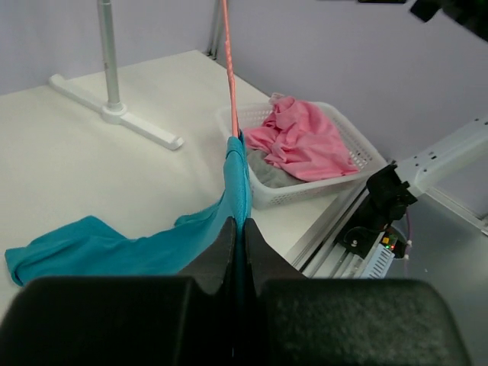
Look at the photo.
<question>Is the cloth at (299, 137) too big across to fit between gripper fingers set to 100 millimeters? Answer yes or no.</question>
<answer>Yes</answer>
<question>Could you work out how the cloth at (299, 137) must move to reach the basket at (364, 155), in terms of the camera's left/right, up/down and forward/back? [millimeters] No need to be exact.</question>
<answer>Right by 169 millimeters, down by 33 millimeters and forward by 63 millimeters</answer>
